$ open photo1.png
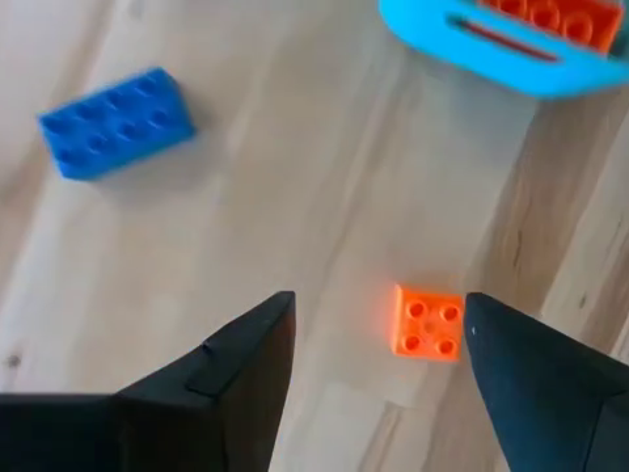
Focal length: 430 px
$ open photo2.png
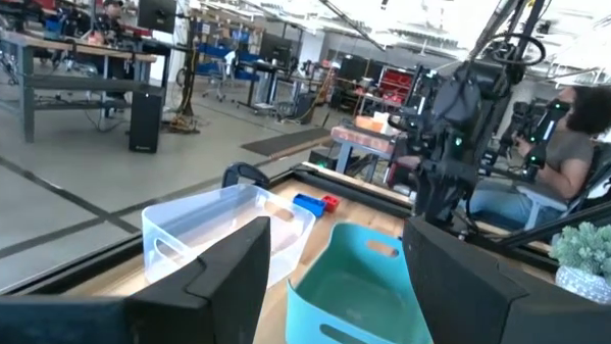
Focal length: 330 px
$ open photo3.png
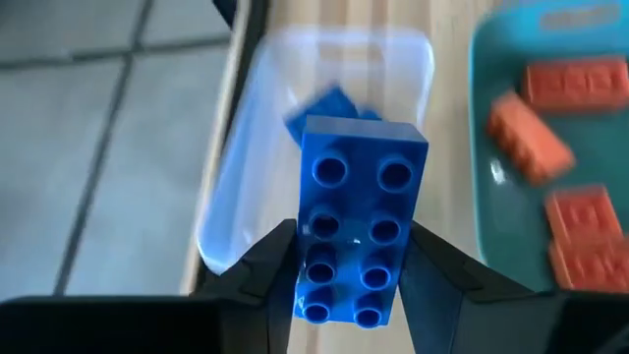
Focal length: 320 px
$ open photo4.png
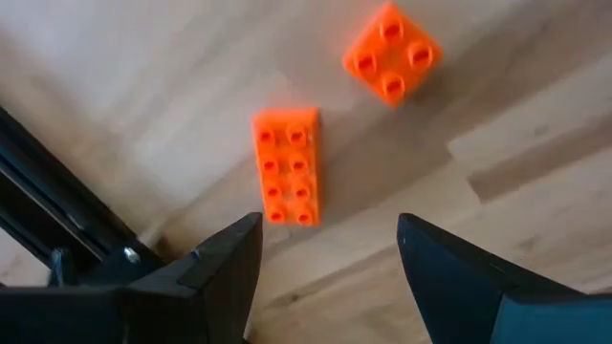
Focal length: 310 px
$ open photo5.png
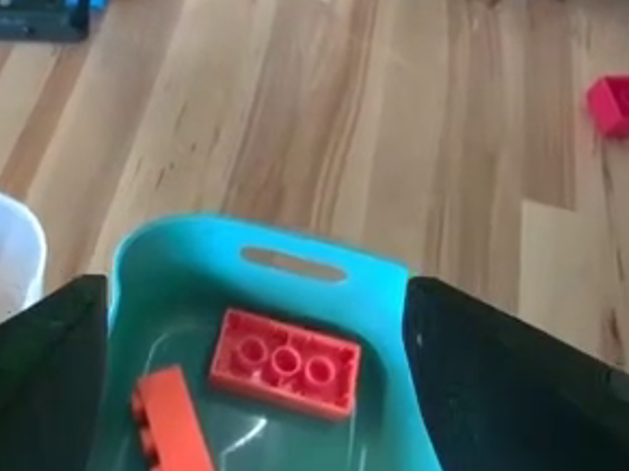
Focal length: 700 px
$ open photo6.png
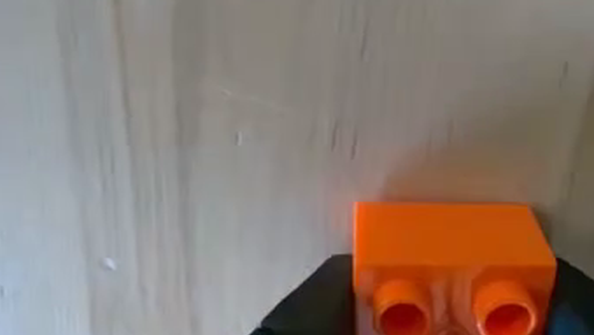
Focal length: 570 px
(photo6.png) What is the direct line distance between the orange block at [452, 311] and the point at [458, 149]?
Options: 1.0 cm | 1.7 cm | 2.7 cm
2.7 cm
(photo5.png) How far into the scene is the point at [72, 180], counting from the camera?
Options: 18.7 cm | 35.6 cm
35.6 cm
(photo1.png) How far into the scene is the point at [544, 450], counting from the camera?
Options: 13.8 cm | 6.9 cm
6.9 cm
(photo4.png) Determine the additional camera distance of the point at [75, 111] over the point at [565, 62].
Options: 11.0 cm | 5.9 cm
5.9 cm
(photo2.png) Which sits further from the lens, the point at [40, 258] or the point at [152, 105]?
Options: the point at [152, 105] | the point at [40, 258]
the point at [152, 105]
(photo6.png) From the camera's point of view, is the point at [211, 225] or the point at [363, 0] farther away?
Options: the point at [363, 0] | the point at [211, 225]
the point at [211, 225]
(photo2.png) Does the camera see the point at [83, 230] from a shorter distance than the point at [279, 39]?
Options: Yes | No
Yes
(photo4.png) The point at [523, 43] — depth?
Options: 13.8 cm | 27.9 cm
13.8 cm
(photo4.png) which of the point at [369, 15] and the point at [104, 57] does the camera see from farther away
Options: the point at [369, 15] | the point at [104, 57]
the point at [104, 57]
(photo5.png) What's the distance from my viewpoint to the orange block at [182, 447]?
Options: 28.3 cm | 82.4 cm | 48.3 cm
28.3 cm
